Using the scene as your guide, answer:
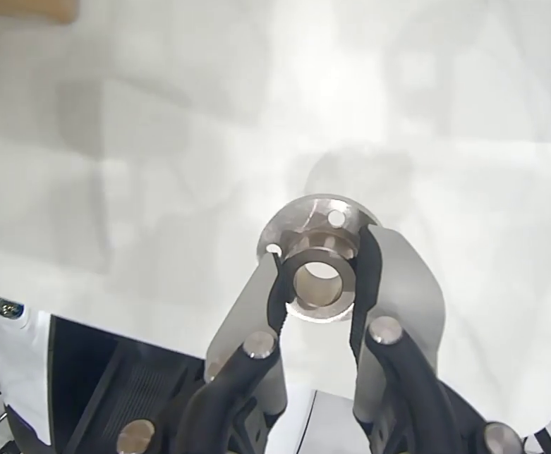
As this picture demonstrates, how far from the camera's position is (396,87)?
0.174 metres

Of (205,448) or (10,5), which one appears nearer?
(205,448)

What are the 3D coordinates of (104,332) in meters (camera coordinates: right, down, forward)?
(-0.339, 0.211, 0.698)

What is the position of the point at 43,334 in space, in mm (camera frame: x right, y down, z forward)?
(-389, 182, 598)

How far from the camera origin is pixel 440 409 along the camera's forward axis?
0.063 meters

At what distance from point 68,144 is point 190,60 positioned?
93 millimetres

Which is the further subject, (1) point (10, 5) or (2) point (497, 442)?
(1) point (10, 5)

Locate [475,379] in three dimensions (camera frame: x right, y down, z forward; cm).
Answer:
(13.6, 10.6, 20.5)

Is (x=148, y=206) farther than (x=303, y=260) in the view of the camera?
Yes

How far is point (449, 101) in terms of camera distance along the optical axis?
0.169 meters

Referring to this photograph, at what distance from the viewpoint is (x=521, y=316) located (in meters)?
0.186

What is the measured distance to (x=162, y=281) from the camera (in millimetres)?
240

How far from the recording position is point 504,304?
18.7 centimetres

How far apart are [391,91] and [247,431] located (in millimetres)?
168

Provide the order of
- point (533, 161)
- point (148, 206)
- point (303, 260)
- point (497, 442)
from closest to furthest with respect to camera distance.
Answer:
point (497, 442) → point (303, 260) → point (533, 161) → point (148, 206)

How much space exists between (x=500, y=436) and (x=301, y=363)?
0.609ft

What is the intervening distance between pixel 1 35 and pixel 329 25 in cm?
19.1

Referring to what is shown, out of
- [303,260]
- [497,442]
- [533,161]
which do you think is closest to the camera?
[497,442]

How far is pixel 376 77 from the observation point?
0.176 metres

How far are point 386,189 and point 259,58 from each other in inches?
3.83

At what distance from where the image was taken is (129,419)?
2.020ft

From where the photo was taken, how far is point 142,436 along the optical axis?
0.074 metres

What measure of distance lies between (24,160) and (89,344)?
54.8cm
